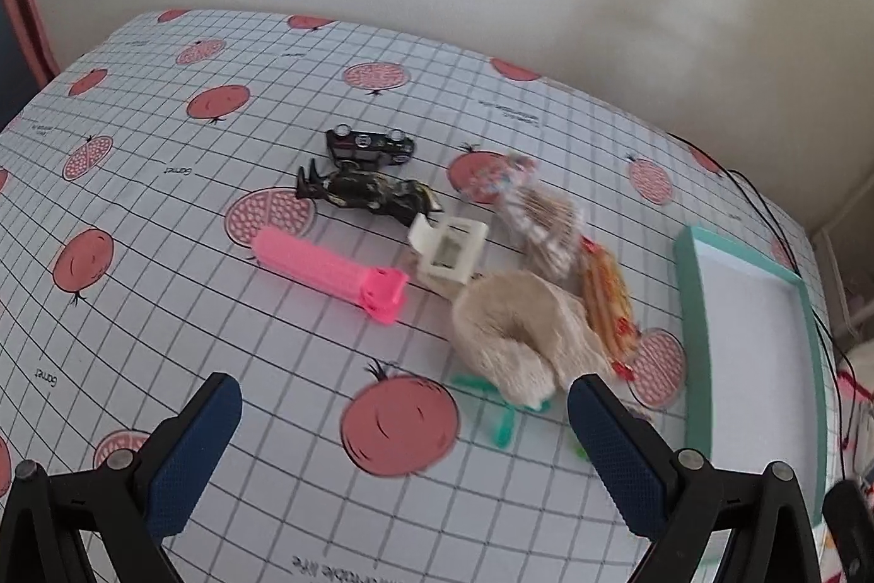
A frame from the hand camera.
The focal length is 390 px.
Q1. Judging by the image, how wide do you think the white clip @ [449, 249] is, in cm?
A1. Looks like 4.8cm.

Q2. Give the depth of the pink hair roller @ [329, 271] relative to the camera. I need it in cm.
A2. It's roughly 24.5cm from the lens.

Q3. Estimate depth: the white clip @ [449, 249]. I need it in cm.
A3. Close to 26.0cm.

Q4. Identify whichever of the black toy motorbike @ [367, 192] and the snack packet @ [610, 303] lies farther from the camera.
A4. The black toy motorbike is the farther one.

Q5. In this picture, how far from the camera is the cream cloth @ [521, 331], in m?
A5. Around 0.220m.

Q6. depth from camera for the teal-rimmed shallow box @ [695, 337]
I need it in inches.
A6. Maybe 9.7in.

